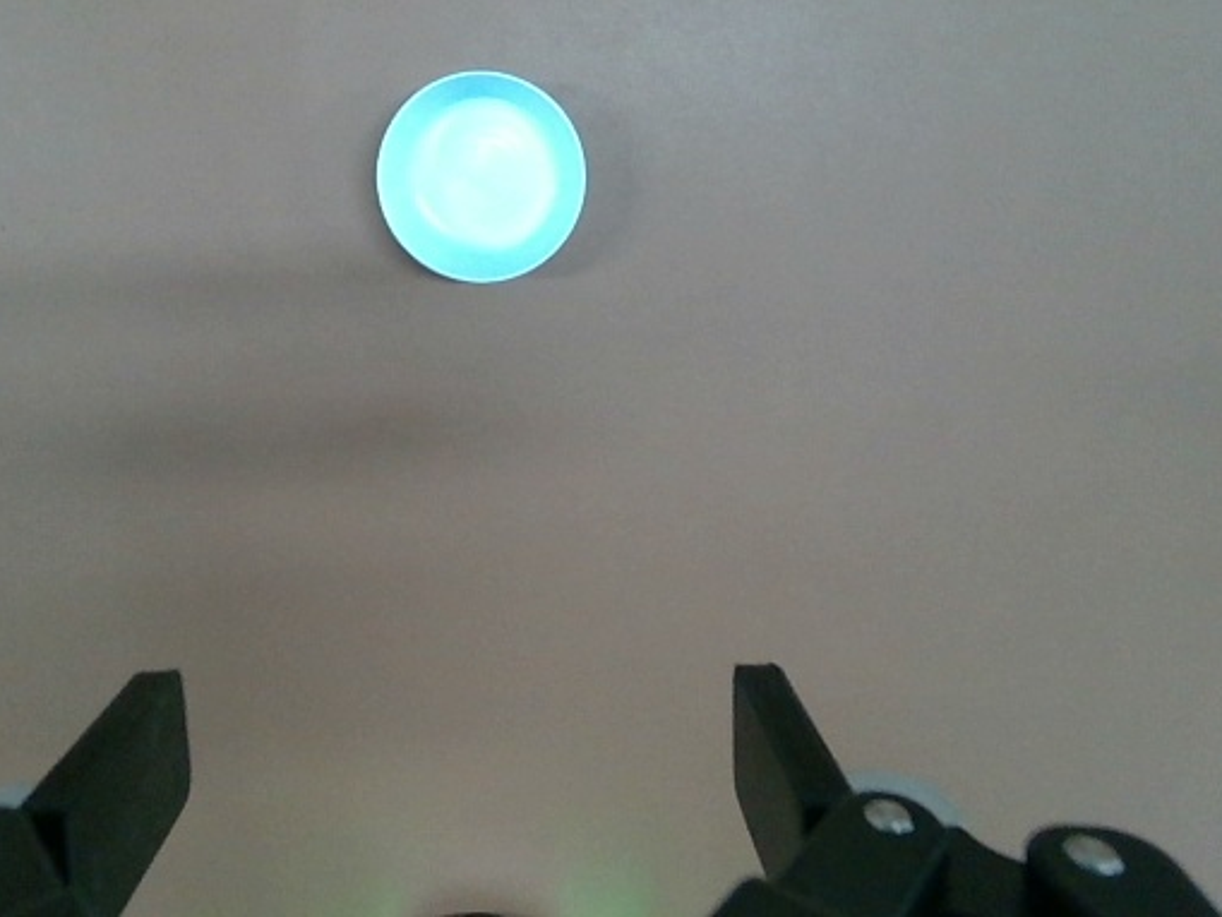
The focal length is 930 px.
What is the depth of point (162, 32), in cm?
54.9
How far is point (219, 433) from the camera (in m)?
0.60
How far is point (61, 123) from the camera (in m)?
0.56
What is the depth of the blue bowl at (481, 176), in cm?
53.3
